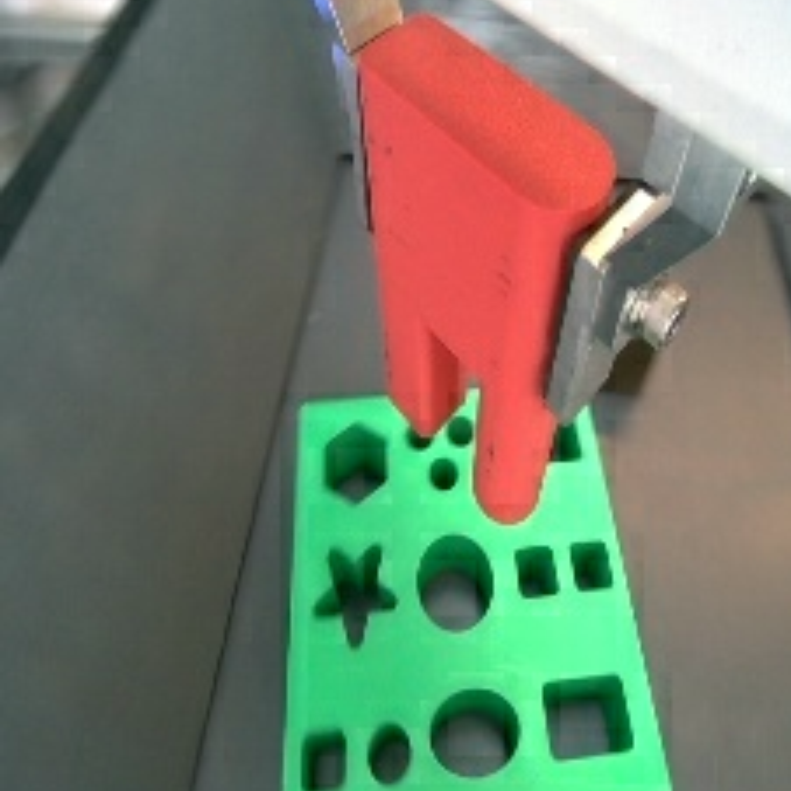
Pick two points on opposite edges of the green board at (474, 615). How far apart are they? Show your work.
True size ≈ 22.7 cm
Edges: (293, 621), (632, 611)
Size in the image = √((632 − 293)² + (621 − 611)²) = 339 px
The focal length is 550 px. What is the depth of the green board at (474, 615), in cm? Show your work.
Distance from the camera = focal length × true size ÷ size in the image = 550 × 22.7 ÷ 339 = 36.8 cm
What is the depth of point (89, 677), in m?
0.33
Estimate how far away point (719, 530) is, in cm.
44.9
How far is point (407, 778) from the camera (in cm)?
32.4
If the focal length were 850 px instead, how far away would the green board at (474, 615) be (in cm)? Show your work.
Distance from the camera = focal length × true size ÷ size in the image = 850 × 22.7 ÷ 339 = 56.9 cm
